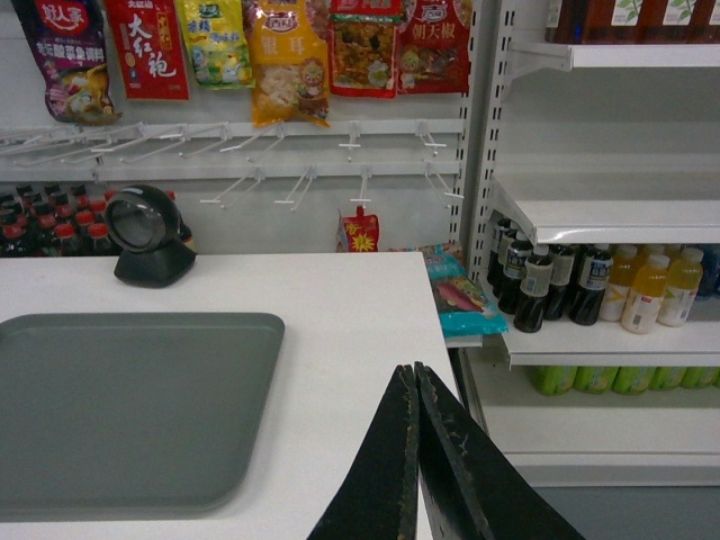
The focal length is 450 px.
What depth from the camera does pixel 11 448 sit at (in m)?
0.394

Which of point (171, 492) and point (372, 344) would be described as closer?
point (171, 492)

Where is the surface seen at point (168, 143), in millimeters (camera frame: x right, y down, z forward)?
(-472, -316, 1051)

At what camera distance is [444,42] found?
91.7 cm

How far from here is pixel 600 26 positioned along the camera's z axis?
0.763 metres

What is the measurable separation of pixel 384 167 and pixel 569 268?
48.2cm

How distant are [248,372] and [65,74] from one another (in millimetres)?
854

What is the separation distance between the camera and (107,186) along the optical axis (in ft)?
3.589

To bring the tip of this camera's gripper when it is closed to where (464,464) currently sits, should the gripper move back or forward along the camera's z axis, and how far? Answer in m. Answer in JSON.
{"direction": "back", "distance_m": 0.030}

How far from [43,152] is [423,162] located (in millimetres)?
898

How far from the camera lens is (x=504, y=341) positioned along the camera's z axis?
999mm

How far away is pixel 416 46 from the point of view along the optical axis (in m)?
0.929

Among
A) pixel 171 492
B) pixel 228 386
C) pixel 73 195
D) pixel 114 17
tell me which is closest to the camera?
pixel 171 492

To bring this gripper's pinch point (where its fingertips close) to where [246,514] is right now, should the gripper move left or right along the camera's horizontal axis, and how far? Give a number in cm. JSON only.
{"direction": "left", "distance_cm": 10.2}

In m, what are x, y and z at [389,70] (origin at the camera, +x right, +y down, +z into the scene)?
(0.042, -0.443, 0.958)

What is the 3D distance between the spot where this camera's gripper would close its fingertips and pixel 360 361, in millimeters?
399

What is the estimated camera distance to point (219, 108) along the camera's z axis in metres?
1.014

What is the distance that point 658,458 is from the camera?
104.3cm

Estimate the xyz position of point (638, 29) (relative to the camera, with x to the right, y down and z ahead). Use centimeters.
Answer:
(45.3, -42.0, 76.1)

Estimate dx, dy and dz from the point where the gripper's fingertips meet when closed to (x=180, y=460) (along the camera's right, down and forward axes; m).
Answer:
(-0.169, 0.132, 0.278)

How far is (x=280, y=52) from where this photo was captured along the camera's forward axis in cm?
91.2

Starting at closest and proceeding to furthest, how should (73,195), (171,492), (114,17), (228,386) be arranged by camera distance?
1. (171,492)
2. (228,386)
3. (114,17)
4. (73,195)

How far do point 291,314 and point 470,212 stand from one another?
0.737m

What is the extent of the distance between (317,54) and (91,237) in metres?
0.583

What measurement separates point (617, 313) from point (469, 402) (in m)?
0.411

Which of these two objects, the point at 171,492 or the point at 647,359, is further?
the point at 647,359
